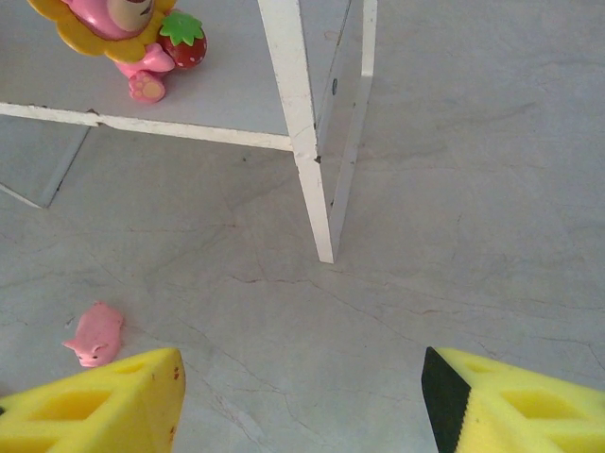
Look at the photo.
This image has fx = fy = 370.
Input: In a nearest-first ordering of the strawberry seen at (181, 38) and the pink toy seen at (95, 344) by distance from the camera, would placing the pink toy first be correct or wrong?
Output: wrong
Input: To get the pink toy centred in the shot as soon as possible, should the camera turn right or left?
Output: left
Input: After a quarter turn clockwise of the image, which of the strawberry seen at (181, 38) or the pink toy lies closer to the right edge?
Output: the strawberry
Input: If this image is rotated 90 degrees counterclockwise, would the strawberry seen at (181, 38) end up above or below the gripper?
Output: below
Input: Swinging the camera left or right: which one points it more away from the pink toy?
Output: right
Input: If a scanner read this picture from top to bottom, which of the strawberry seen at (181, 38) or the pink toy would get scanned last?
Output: the pink toy
